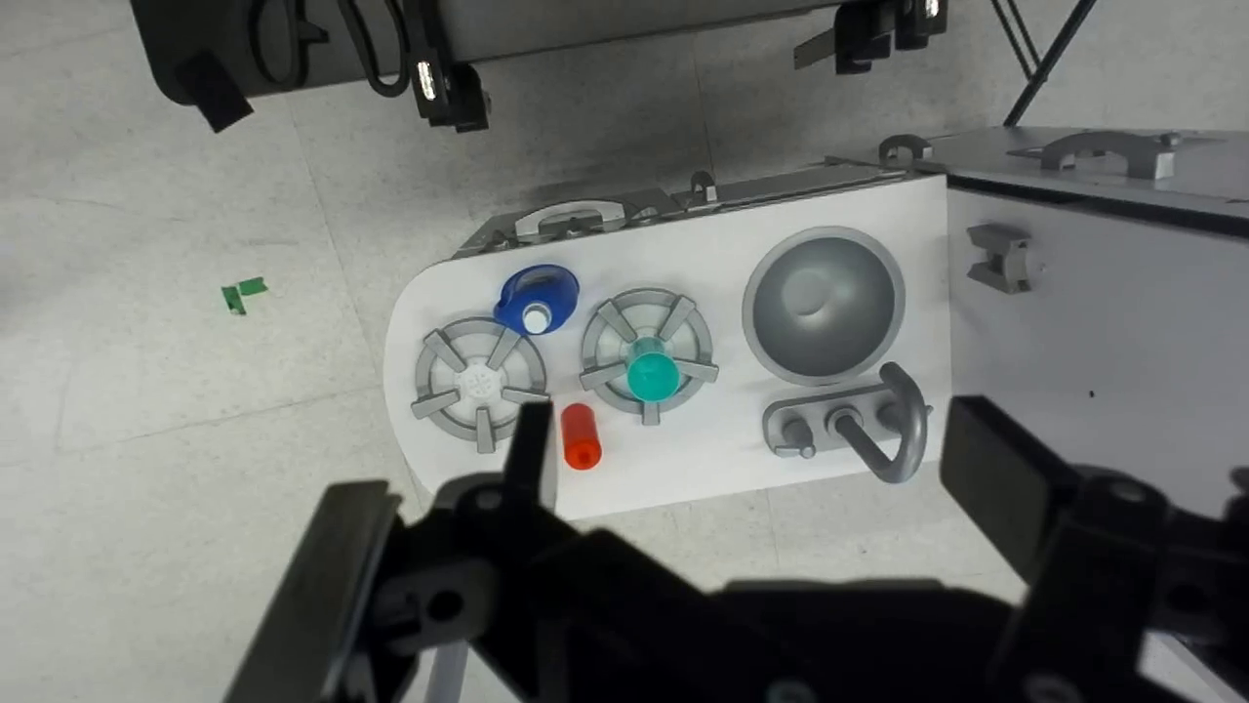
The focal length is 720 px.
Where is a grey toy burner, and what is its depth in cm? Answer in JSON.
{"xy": [648, 310], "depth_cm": 71.2}
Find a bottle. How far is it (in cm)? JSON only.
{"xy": [540, 291], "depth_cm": 61.3}
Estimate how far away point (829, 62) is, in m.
1.07
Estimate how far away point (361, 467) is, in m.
1.23
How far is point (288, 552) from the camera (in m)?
1.27
